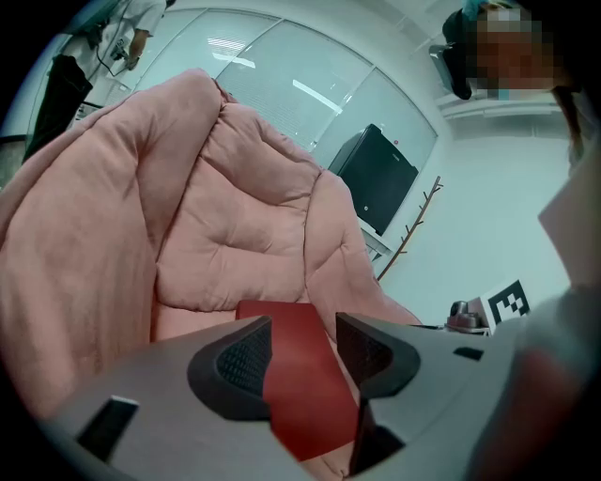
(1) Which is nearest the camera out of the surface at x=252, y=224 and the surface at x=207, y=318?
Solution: surface at x=207, y=318
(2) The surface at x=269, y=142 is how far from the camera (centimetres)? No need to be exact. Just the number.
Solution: 31
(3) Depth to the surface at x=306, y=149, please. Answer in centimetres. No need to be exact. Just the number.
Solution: 102
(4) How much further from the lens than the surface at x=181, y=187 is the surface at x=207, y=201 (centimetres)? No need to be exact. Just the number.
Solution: 4
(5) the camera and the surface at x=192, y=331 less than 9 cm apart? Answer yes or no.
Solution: no
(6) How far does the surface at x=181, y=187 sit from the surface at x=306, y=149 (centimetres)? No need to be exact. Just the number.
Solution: 108
